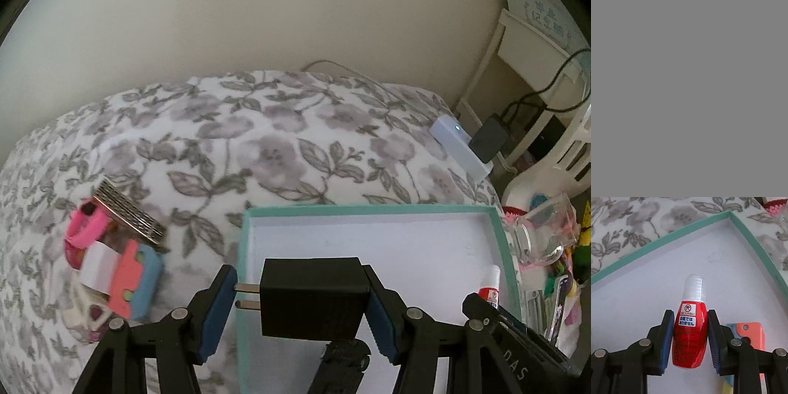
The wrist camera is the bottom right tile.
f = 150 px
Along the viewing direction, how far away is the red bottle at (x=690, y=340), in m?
0.098 metres

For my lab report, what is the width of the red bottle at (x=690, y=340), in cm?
2.4 centimetres

